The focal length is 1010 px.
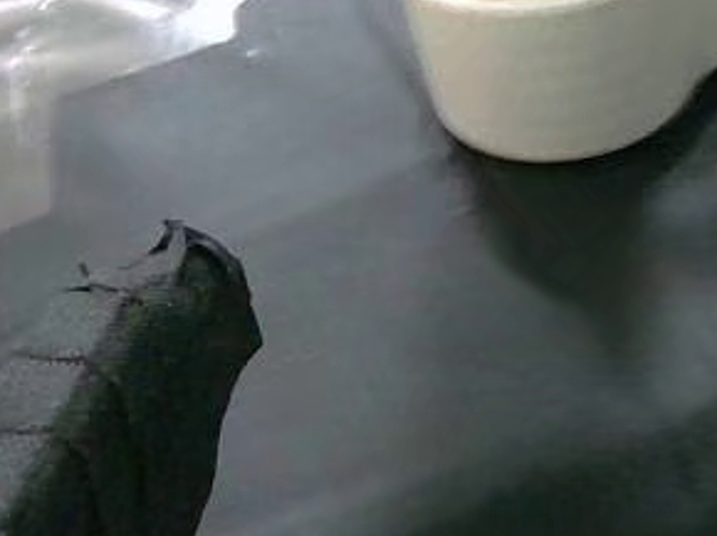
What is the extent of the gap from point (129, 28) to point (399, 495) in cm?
16.3

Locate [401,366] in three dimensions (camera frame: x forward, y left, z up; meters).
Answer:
(0.160, -0.007, -0.015)

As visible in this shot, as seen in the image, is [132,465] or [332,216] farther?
[332,216]

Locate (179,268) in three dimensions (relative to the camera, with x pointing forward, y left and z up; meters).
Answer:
(0.095, 0.016, 0.000)

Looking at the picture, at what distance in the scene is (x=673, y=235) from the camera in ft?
0.54

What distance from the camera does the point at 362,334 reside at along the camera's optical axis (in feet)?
0.55

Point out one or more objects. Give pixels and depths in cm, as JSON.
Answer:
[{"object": "socket", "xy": [547, 50], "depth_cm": 16.4}]

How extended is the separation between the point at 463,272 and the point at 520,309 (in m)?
0.01

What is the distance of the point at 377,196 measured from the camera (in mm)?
191

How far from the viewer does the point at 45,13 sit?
10.98 inches

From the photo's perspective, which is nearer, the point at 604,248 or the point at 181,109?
the point at 604,248

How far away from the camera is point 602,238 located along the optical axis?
0.17 metres

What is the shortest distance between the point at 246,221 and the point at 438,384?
0.190 feet

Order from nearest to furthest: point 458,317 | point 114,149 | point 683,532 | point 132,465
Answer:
point 132,465
point 683,532
point 458,317
point 114,149

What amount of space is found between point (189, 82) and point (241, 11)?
1.22 inches

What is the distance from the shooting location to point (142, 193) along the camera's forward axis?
208 millimetres

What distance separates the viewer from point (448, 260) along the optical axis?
0.571 feet

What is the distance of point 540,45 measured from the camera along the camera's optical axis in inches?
6.43
